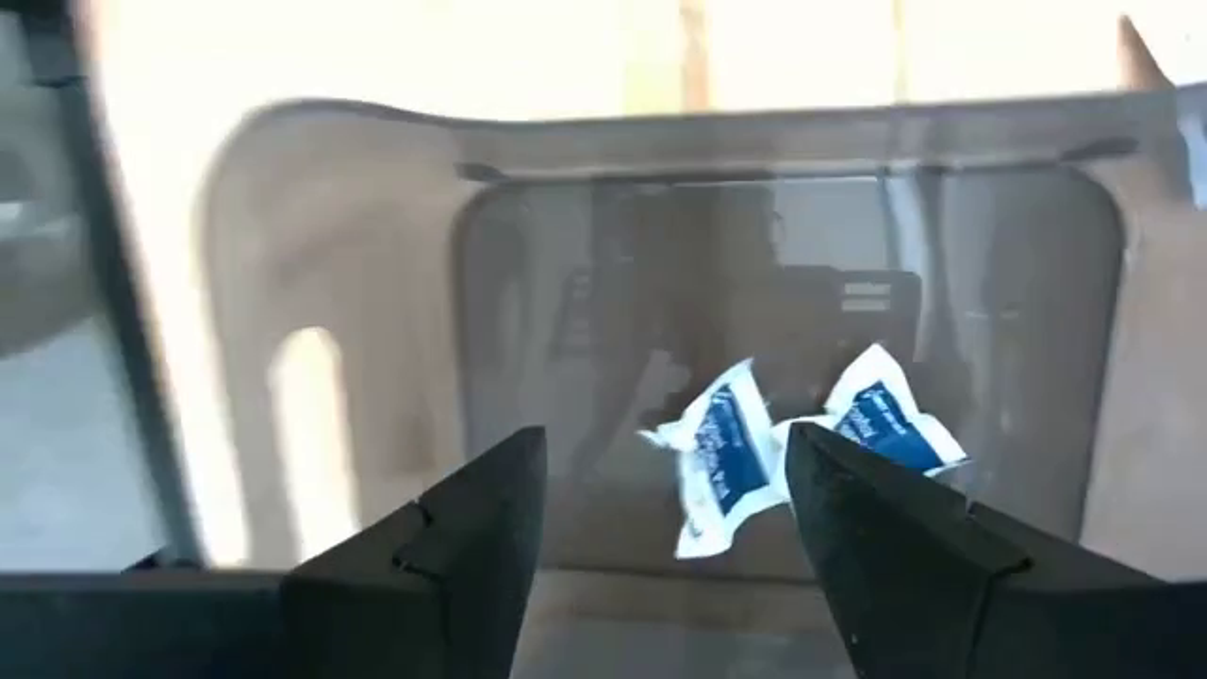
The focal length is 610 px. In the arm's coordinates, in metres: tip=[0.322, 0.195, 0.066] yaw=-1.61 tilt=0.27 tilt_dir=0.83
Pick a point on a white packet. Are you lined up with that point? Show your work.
White packet: at (719, 440)
Spot straight below the gripper: (690, 369)
Offset right in the picture ~ 0.010 m
Offset up in the picture ~ -0.016 m
Picture right, in the arm's axes = (cos(yaw), sin(yaw)) = (cos(-1.61), sin(-1.61)) = (-0.039, -0.999)
Picture up, in the arm's axes = (-sin(yaw), cos(yaw)) = (0.999, -0.039)
Move = offset right * picture right + offset up * picture up = 0.010 * (-0.039, -0.999) + (-0.016) * (0.999, -0.039) = (-0.016, -0.009) m
Goal = tip + move = (0.322, 0.195) + (-0.016, -0.009) = (0.306, 0.186) m
Distance to move = sqrt((-0.016)**2 + (-0.009)**2) = 0.018 m
Lined up (within 0.02 m)? 0.018 < 0.02, so yes
